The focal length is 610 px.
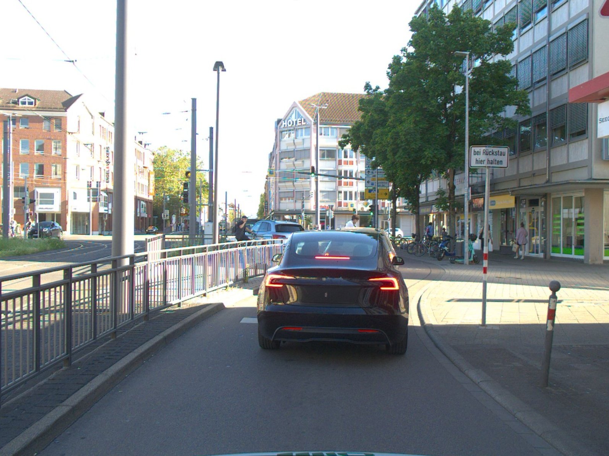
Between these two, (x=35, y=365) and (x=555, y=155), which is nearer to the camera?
(x=35, y=365)

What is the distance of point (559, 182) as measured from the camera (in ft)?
81.1

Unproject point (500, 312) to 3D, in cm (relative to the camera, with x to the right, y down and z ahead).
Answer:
(349, 143, 1101)

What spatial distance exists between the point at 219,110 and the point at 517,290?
8.12m

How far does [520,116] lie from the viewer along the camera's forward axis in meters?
33.0

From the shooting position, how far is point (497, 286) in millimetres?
15887

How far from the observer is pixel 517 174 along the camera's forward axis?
110ft

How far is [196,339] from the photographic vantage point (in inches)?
324

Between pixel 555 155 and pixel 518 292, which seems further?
pixel 555 155

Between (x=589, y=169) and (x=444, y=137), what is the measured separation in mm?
6283

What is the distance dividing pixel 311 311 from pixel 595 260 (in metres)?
22.4

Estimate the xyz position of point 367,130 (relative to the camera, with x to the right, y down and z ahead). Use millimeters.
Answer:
(3788, -5614, 36989)

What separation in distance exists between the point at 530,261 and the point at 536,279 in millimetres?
9098

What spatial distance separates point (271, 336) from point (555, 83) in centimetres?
2631

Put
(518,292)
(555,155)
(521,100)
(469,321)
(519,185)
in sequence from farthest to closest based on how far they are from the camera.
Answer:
1. (519,185)
2. (555,155)
3. (521,100)
4. (518,292)
5. (469,321)

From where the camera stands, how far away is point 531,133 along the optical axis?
3152 cm

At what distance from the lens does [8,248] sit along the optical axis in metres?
27.2

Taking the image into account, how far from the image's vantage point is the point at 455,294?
1382 centimetres

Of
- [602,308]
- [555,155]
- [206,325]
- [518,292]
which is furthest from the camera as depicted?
[555,155]

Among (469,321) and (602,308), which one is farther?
(602,308)

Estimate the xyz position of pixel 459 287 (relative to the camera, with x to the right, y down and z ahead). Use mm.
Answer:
(3884, 1413, 15456)

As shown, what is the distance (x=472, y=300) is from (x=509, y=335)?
4153mm

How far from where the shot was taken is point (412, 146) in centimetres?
2757
